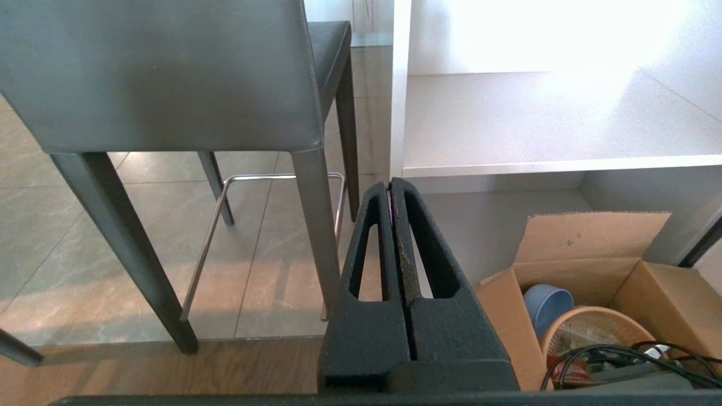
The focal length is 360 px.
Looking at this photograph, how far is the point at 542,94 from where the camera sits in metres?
0.674

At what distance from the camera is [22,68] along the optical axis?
39.3 centimetres

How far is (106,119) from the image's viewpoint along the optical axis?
0.433m

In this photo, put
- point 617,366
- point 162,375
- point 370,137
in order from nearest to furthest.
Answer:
point 617,366 < point 162,375 < point 370,137

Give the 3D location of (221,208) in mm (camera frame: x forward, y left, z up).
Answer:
(1043, 410, -12)

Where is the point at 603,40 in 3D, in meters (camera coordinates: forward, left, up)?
(0.719, -0.476, 0.327)

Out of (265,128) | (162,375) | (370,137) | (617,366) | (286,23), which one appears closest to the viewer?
(286,23)

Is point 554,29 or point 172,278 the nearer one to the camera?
point 554,29

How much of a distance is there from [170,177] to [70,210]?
30.9 centimetres

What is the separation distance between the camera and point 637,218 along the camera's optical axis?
60.0cm

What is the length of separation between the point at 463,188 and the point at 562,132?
40.0 cm

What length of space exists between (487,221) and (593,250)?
27.0 centimetres

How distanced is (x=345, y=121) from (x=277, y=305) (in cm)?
47.2

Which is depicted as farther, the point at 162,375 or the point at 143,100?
the point at 162,375

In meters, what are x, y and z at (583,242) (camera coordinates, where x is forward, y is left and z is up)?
(0.641, -0.387, -0.067)

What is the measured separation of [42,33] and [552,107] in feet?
2.336

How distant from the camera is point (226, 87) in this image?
0.400 meters

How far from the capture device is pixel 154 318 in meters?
0.866

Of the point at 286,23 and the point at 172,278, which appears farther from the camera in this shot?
the point at 172,278

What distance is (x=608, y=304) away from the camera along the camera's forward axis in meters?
0.764

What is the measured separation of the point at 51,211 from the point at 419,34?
1247 mm

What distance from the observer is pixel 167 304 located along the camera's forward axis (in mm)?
695

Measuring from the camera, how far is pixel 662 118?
60.2cm
